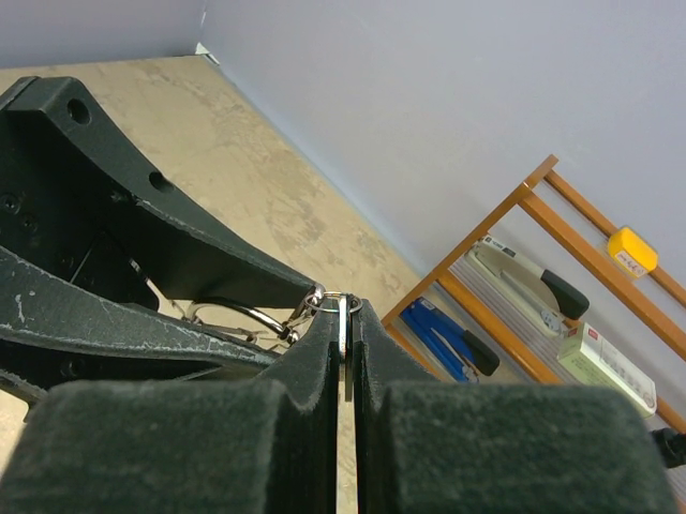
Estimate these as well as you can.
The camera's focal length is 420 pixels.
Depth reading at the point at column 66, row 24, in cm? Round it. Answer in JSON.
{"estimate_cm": 63}

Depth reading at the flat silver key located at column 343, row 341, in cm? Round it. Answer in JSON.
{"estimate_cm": 11}

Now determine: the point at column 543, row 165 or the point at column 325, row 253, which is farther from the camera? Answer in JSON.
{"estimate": "point at column 325, row 253"}

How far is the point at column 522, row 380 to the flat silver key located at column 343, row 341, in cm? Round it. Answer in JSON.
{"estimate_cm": 65}

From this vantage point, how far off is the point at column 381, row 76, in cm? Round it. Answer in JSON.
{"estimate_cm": 65}

